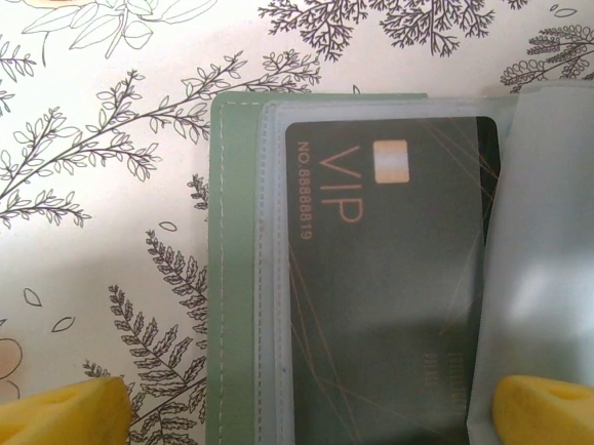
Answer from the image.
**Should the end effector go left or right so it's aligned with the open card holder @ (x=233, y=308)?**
left

